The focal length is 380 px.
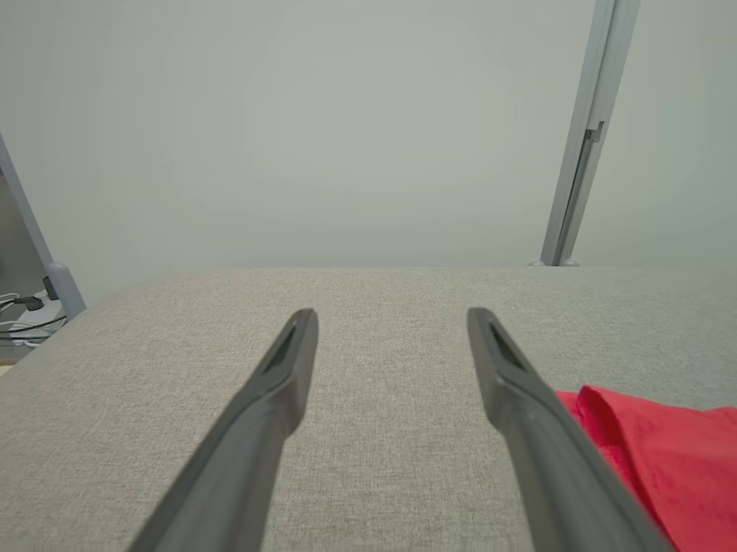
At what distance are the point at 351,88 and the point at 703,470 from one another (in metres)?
0.639

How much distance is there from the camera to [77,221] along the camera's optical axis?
75.6 centimetres

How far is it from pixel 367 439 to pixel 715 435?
7.50 inches

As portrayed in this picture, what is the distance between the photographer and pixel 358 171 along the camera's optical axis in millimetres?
678

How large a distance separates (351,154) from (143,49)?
354 mm

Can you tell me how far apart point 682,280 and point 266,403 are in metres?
0.490

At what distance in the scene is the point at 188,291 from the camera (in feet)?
1.348

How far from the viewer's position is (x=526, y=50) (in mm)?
574

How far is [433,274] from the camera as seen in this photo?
1.368 ft

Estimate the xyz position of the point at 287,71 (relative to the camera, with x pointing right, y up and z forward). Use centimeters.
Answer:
(-12.6, 32.6, 61.5)

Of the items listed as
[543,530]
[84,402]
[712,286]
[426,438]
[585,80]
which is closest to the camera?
[543,530]

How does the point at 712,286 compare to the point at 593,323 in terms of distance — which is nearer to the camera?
the point at 593,323

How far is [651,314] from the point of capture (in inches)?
12.51

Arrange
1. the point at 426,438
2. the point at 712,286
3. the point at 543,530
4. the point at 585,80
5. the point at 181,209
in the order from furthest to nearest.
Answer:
the point at 181,209, the point at 585,80, the point at 712,286, the point at 426,438, the point at 543,530

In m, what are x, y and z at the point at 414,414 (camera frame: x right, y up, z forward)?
(0.030, -0.088, 0.232)

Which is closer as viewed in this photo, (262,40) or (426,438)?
(426,438)

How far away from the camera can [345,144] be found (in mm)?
659

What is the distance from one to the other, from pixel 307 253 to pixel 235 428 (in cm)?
70.2

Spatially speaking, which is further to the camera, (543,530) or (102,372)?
(102,372)

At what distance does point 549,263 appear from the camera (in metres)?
0.744

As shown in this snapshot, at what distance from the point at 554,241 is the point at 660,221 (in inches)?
8.38

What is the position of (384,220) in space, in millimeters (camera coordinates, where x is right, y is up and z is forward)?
(33, 107, 717)

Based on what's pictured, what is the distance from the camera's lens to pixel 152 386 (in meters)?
0.274
